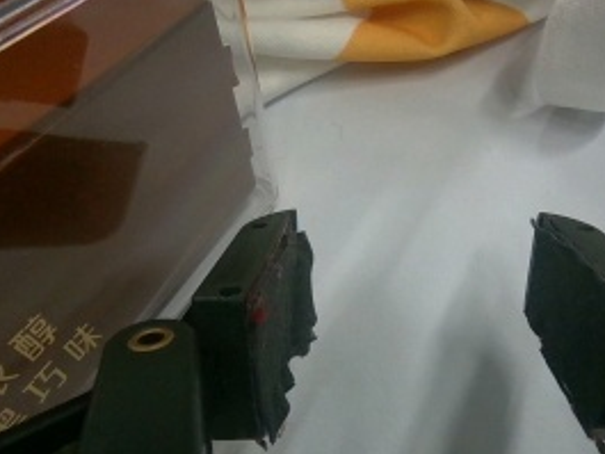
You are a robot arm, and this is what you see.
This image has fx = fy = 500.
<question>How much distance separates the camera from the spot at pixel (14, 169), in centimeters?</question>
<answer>It's 7.7 cm away.</answer>
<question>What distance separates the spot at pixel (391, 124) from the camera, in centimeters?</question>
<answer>Looks like 16.1 cm.</answer>
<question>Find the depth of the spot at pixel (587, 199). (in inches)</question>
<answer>About 5.4 in from the camera.</answer>
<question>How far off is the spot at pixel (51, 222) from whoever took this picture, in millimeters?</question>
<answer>Depth: 86 mm.</answer>
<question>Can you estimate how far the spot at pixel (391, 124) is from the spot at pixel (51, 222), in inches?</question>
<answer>About 4.2 in, straight-line.</answer>
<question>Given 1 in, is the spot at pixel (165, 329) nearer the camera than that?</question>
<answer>no</answer>
